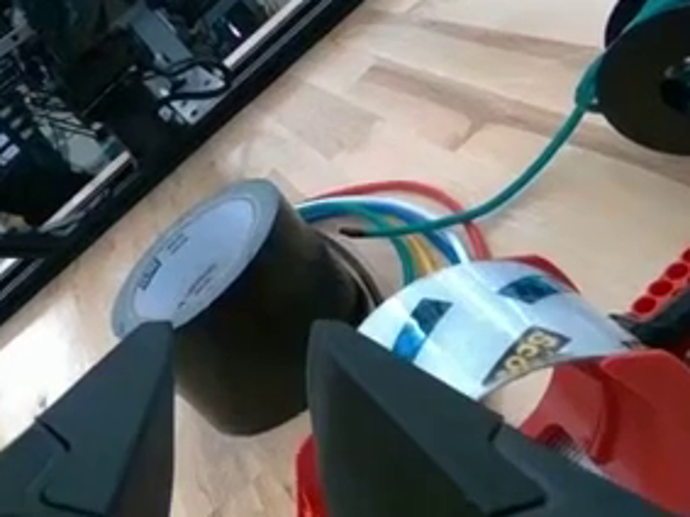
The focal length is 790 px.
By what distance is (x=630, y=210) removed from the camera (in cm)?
34.6

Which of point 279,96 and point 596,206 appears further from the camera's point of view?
point 279,96

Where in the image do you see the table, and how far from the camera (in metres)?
(466, 181), 0.429 metres

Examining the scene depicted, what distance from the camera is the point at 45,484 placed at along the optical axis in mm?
59

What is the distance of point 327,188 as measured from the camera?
0.514m

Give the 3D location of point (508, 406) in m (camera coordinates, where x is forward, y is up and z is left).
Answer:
(0.307, -0.053, -0.056)

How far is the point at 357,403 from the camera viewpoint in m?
0.088

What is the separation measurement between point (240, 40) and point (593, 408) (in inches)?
105.13

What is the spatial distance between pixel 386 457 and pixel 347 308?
0.314 metres

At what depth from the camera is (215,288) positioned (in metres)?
0.337

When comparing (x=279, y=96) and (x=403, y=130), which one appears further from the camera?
(x=279, y=96)

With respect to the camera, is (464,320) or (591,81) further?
(591,81)

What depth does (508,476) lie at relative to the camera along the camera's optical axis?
0.070 metres

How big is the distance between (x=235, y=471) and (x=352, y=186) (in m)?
0.198

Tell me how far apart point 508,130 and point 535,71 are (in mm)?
49

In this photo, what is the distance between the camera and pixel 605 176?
0.368 m

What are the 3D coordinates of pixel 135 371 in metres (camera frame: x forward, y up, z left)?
(0.084, -0.012, 0.023)

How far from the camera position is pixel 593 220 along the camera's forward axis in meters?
0.353
